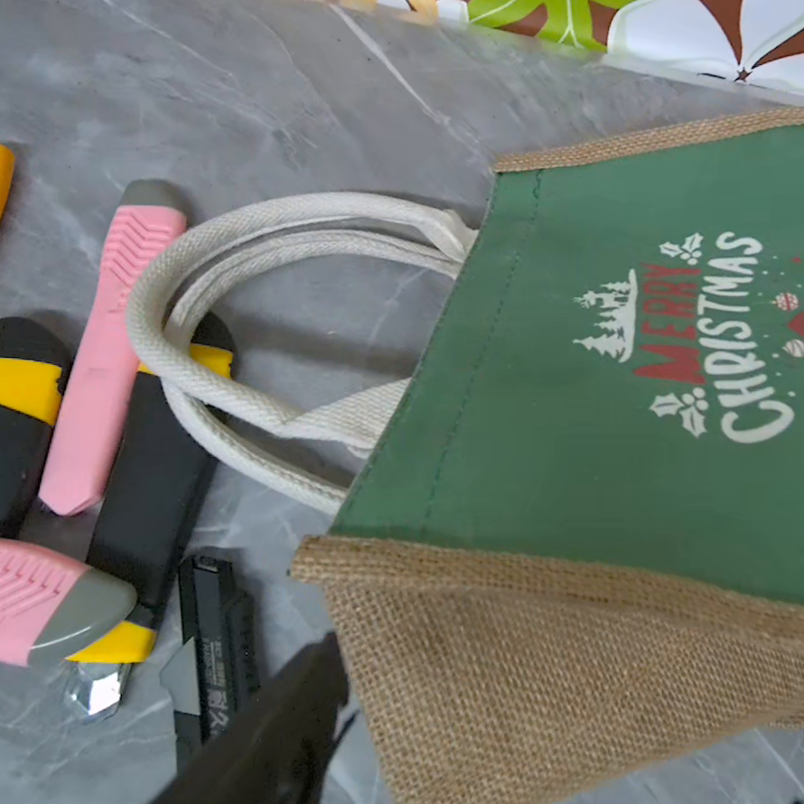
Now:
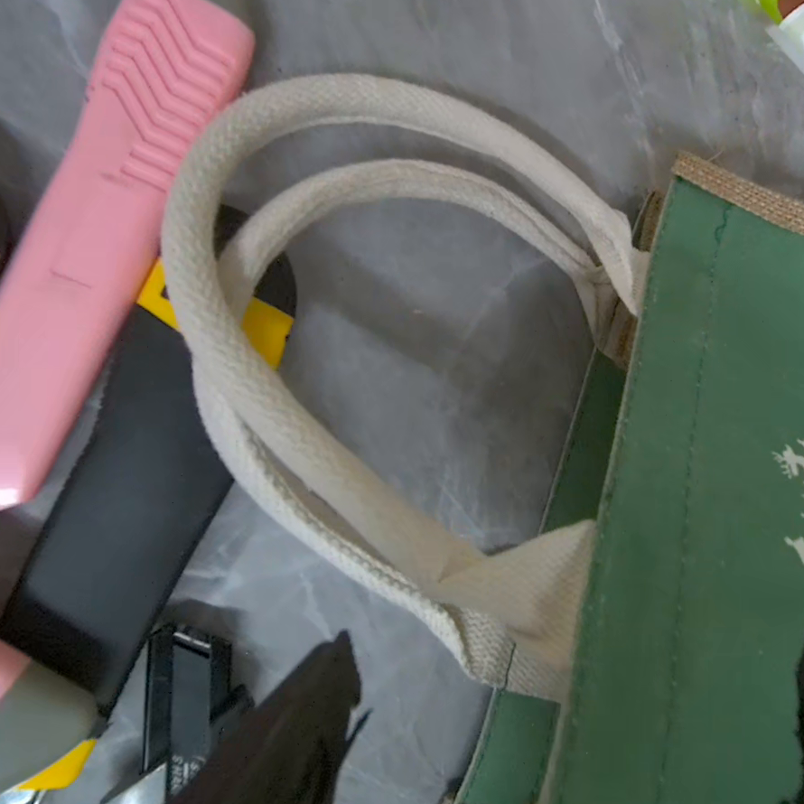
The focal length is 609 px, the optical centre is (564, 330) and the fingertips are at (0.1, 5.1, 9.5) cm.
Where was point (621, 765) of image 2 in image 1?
[400, 479]
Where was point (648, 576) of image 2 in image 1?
[443, 388]
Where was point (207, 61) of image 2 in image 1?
[155, 234]
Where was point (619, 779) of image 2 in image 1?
[397, 486]
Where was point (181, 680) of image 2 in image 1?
[201, 589]
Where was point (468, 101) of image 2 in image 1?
[326, 191]
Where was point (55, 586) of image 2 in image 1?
[113, 535]
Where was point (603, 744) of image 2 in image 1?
[388, 474]
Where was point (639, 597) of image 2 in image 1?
[430, 397]
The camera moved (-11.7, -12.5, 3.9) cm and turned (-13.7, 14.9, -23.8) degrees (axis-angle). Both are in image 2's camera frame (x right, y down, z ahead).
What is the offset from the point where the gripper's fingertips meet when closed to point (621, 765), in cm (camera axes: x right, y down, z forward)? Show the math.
In image 1: (400, 479)
Lens distortion: small
Corrected for the turn = (400, 479) rotated by (13.7, -14.9, 23.8) degrees = (199, 221)
Shift in y = 221 − 765 = -544 px
Pixels from centre = 221 − 330 = -109 px
Depth = (focal length × move down − pixels from centre × move ahead) / shift = (609 × (-12.5) − (-109) × 3.9) / (-544) = (-7612.5 − (-425.1)) / (-544) = -7187.4 / (-544) = 13.2 cm
Right of the camera ≈ 1.3 cm
Down from the camera ≈ 8.8 cm
From the fingertips = (right, down, depth) − fingertips = (1.3, 8.8, 13.2) − (0.1, 5.1, 9.5) = (1.2, 3.7, 3.7) cm
Would the fingertips close on that exact spot? no
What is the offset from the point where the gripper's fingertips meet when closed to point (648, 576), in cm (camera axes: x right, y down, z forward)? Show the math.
In image 1: (443, 388)
Lens distortion: small
Corrected for the turn = (443, 388) rotated by (13.7, -14.9, 23.8) degrees = (282, 148)
Shift in y = 148 − 576 = -428 px
Pixels from centre = 148 − 330 = -182 px
Depth = (focal length × move down − pixels from centre × move ahead) / shift = (609 × (-12.5) − (-182) × 3.9) / (-428) = (-7612.5 − (-709.8)) / (-428) = -6902.7 / (-428) = 16.1 cm
Right of the camera ≈ 2.2 cm
Down from the camera ≈ 6.1 cm
From the fingertips = (right, down, depth) − fingertips = (2.2, 6.1, 16.1) − (0.1, 5.1, 9.5) = (2.1, 1.0, 6.6) cm
Would the fingertips close on that exact spot? no
